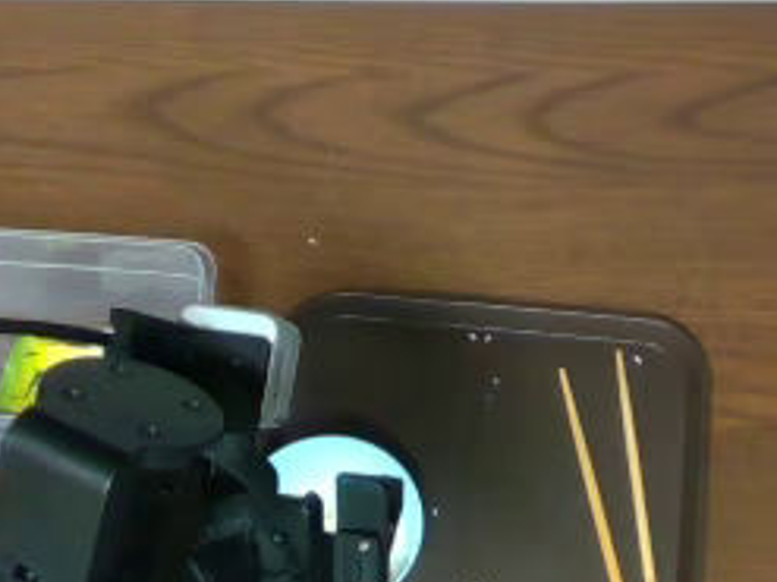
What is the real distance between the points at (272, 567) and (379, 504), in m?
0.047
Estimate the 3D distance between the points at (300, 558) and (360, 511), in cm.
3.1
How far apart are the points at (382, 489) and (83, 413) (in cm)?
14.7
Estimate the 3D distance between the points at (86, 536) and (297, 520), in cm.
13.1
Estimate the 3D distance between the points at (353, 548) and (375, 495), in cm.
2.3
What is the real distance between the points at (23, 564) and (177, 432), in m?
0.060
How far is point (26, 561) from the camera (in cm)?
42.2
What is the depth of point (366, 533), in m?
0.555
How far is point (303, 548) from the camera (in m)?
0.536
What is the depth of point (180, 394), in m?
0.456
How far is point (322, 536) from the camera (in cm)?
54.0
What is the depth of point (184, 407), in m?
0.449
